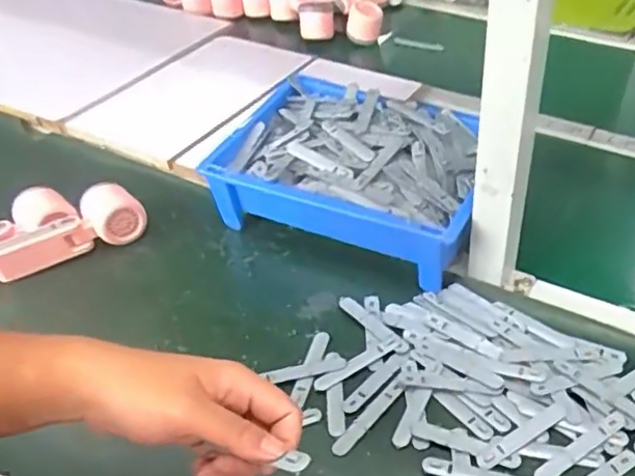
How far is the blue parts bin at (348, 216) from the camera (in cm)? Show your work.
Opposite edges: (204, 158), (466, 241)
Actual span ≈ 32.3 cm
Apparent span = √((466 - 204)² + (241 - 158)²) = 275 px
Focal length ≈ 620 px
Distance = focal length · actual span / apparent span = 620 · 32.3 / 275 = 72.8 cm
